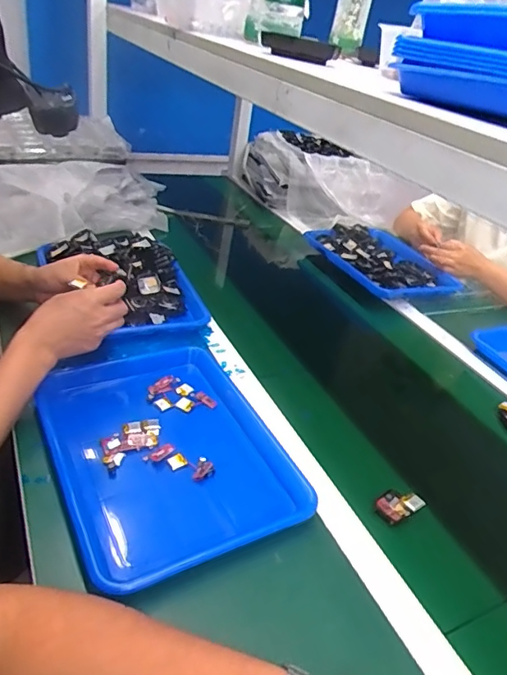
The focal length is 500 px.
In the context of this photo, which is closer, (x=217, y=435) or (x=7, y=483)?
(x=217, y=435)

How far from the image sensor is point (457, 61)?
17.05 inches

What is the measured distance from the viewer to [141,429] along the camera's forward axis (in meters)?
0.615

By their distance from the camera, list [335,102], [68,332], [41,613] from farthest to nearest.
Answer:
[68,332], [335,102], [41,613]

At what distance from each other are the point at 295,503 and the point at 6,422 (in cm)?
34.8

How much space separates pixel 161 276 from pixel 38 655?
640mm

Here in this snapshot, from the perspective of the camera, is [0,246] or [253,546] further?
[0,246]

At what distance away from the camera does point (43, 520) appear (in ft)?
1.823

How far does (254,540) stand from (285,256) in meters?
1.024

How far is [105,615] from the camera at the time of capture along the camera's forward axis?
0.385 metres

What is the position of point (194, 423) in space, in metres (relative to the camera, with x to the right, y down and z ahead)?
(-0.078, 0.112, 0.660)

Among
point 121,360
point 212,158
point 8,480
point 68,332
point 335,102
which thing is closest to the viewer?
point 335,102

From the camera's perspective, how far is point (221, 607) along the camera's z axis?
18.31 inches

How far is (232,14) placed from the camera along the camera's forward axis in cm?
85.1

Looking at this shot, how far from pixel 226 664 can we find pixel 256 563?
0.135 m

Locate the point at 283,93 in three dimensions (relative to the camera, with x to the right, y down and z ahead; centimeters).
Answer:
(3.5, -28.4, 58.7)

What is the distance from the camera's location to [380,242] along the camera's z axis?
4.095 feet

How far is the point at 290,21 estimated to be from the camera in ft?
2.467

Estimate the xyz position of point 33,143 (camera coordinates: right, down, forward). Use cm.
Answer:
(-43.1, -37.9, 98.5)

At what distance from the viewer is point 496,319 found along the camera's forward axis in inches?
42.77

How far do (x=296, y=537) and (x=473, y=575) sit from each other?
0.194 meters

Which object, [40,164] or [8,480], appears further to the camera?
[40,164]

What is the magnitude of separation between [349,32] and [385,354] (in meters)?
0.968
